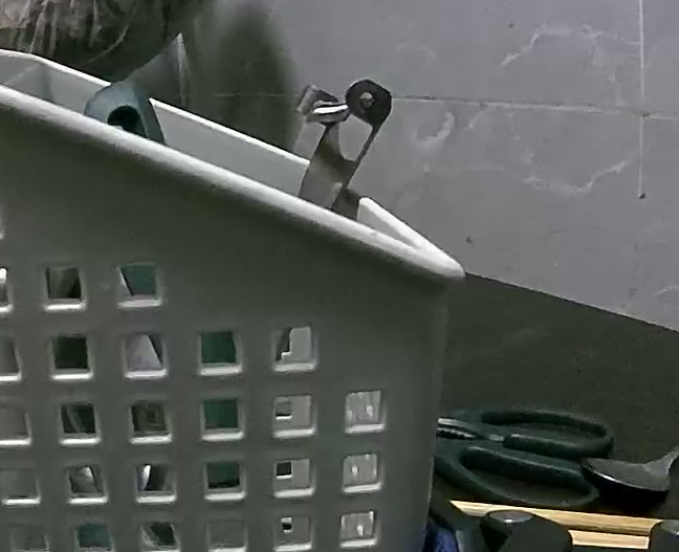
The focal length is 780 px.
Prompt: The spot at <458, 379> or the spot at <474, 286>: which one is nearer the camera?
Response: the spot at <458, 379>

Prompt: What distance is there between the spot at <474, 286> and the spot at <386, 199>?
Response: approximately 14.2 cm

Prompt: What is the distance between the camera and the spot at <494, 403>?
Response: approximately 39.8 cm

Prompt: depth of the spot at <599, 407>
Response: approximately 39.4 cm

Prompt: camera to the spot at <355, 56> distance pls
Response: approximately 70.9 cm

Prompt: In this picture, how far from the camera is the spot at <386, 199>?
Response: approximately 71.8 cm

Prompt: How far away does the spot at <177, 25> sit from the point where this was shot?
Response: approximately 65.8 cm

